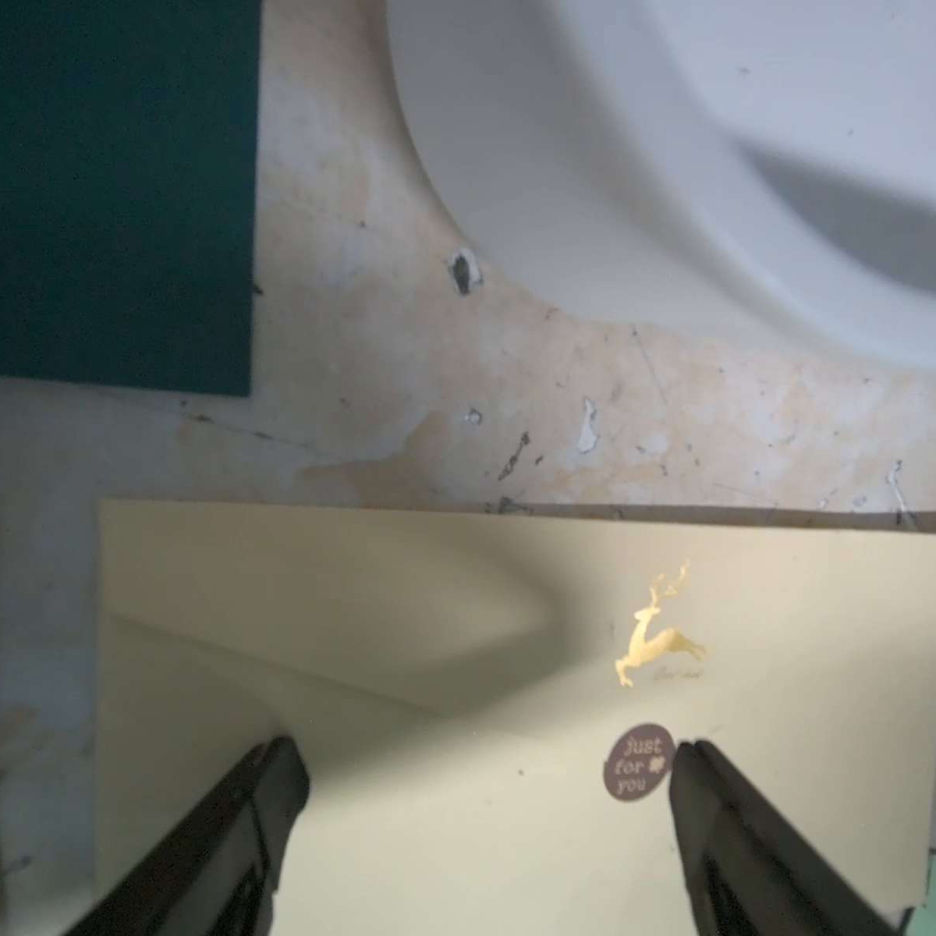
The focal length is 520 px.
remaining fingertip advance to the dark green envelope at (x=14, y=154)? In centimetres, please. Along the tool axis, the dark green envelope at (x=14, y=154) sits beyond the tool tip by 2.2 centimeters.
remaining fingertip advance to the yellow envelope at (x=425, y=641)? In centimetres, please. Along the tool axis, the yellow envelope at (x=425, y=641) sits beyond the tool tip by 1.3 centimeters.
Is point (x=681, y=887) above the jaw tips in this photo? No.
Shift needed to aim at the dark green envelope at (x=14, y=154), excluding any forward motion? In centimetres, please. You point straight at the dark green envelope at (x=14, y=154) after moving 6.8 centimeters to the left and 9.2 centimeters up.
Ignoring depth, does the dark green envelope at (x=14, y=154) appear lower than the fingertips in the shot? No.
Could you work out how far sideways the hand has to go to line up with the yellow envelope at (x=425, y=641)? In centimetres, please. The side-to-side move that centers the gripper on the yellow envelope at (x=425, y=641) is 1.3 centimeters to the left.
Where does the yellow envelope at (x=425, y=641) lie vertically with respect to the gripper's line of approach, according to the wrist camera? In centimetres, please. The gripper's vertical error to the yellow envelope at (x=425, y=641), expressed in its own frame, is 1.5 centimeters up.
